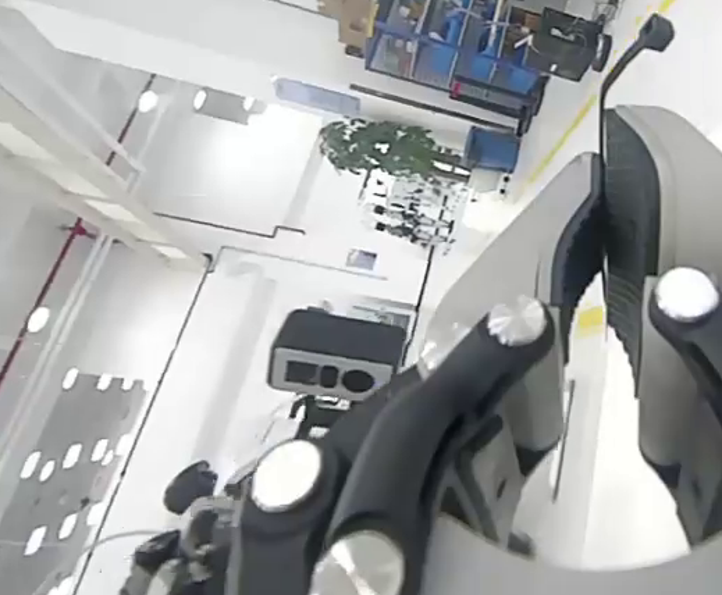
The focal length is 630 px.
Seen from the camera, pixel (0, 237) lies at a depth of 7.65 m.
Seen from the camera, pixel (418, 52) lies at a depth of 5.30 m.
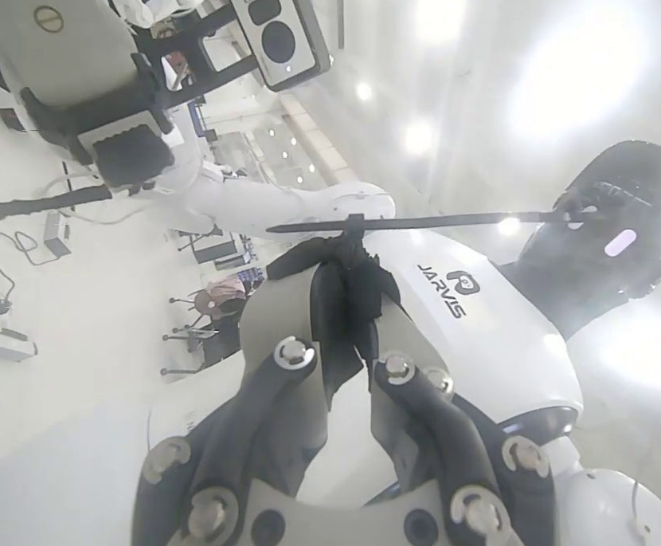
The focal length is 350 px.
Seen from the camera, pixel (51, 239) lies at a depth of 2.13 m.
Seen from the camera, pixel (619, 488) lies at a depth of 0.28 m.
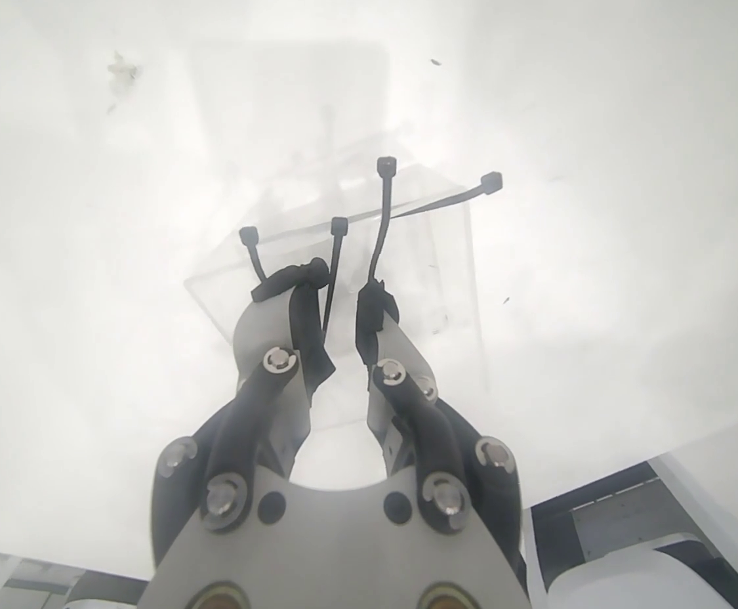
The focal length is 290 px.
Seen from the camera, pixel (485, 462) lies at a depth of 0.07 m.
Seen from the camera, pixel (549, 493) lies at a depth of 0.29 m.
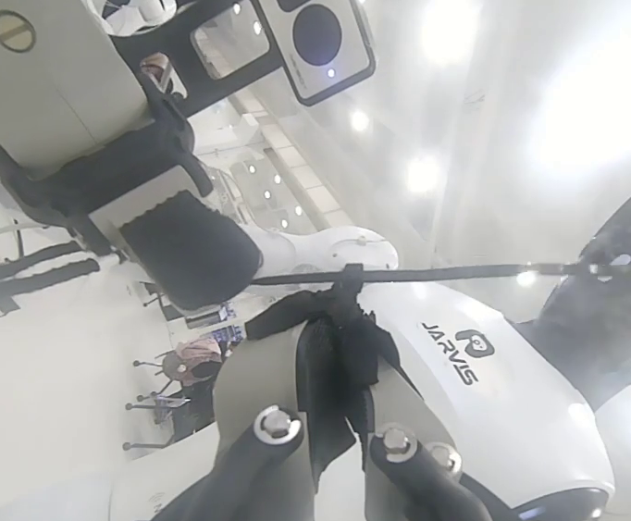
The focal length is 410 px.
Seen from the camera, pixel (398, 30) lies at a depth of 5.17 m.
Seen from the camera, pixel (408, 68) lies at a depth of 5.17 m.
